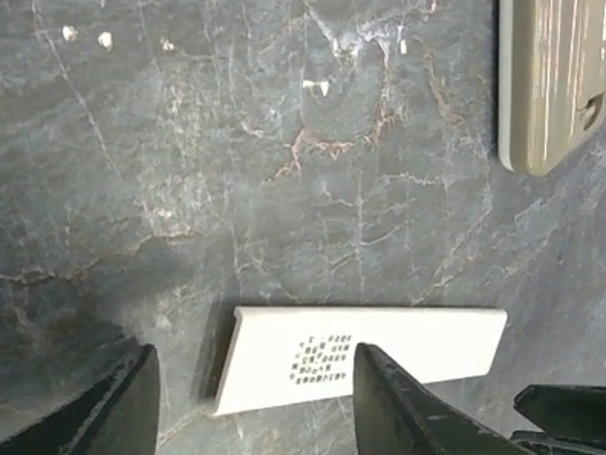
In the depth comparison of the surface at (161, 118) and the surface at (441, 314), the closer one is the surface at (161, 118).
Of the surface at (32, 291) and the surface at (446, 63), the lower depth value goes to the surface at (32, 291).
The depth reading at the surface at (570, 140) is 23 cm.
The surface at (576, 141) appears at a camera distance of 23 cm.
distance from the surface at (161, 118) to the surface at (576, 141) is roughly 16 cm
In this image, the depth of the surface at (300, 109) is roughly 16 cm.
